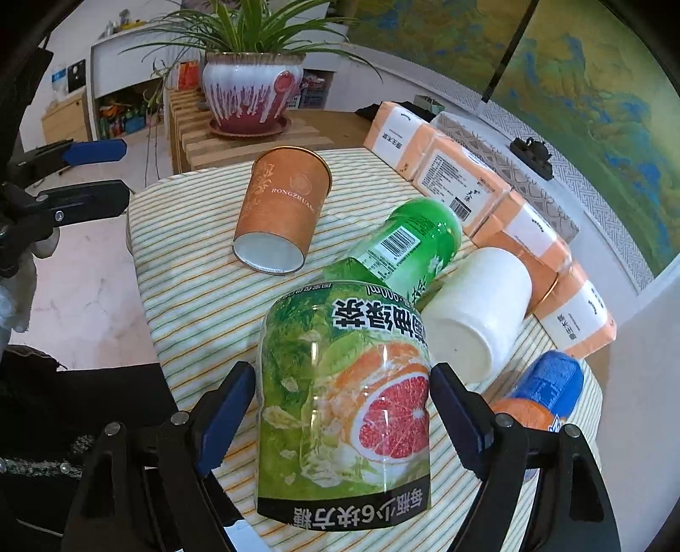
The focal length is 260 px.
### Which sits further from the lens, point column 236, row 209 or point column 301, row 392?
point column 236, row 209

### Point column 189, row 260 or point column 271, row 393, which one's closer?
point column 271, row 393

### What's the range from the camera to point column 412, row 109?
45.8 inches

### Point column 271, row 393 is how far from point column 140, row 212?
9.3 inches

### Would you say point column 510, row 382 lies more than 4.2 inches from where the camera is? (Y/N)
Y

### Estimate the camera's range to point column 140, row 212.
7.8 inches

